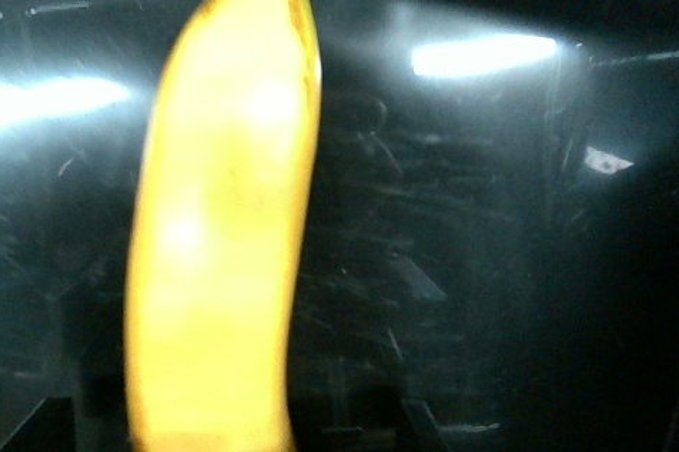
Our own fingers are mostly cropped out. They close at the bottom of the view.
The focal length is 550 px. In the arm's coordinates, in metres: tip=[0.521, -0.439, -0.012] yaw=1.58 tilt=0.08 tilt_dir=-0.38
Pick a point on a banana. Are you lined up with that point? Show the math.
Banana: at (223, 198)
Spot straight below the gripper: (235, 431)
Offset right in the image: about 0.005 m (measured parallel to the ground, though from here the point appears left of the landing spot)
Offset up in the image: about 0.075 m
Image right, in the arm's axes = (cos(yaw), sin(yaw)) = (cos(1.58), sin(1.58)) = (-0.009, 1.000)
Image up, in the arm's axes = (-sin(yaw), cos(yaw)) = (-1.000, -0.009)
Move = offset right * image right + offset up * image up = 0.005 * (-0.009, 1.000) + 0.075 * (-1.000, -0.009) = (-0.075, 0.004) m
Goal = tip + move = (0.521, -0.439) + (-0.075, 0.004) = (0.446, -0.435) m
Distance to move = sqrt((-0.075)^2 + 0.004^2) = 0.075 m
Lined up (within 0.02 m)? 0.075 >= 0.02, so no
